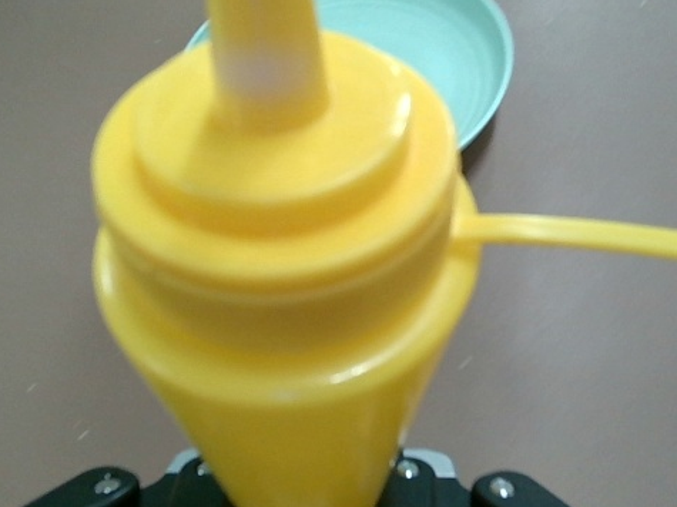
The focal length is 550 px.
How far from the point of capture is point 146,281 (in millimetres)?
75

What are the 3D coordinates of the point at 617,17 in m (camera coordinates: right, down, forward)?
(0.176, -0.148, 0.331)

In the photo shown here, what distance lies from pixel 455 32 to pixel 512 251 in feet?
0.510

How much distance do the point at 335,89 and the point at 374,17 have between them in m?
0.314

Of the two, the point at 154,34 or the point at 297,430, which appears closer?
the point at 297,430

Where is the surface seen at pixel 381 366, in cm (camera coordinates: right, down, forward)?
(0.6, 1.7, 8.1)

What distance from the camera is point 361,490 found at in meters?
0.104

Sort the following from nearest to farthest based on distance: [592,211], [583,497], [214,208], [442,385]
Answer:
[214,208] < [583,497] < [442,385] < [592,211]

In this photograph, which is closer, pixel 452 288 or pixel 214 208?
pixel 214 208

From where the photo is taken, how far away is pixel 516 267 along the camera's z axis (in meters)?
0.261

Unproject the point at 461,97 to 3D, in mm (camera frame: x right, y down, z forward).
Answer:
(70, -90, 310)

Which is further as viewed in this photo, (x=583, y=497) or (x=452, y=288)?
(x=583, y=497)

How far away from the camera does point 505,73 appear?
28.8cm

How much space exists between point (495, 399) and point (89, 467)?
18.1 cm

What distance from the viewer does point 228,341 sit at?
78 mm

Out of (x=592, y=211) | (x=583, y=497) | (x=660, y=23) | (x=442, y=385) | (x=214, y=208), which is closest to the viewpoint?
(x=214, y=208)

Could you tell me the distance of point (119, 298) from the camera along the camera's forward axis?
0.267 feet

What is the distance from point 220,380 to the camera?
0.260 ft

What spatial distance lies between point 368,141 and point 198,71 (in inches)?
1.10

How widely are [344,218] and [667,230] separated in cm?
24.4

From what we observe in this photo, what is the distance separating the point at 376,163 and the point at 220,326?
3.1 cm

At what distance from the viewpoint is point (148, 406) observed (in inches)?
10.26

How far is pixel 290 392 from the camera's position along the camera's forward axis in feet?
0.260
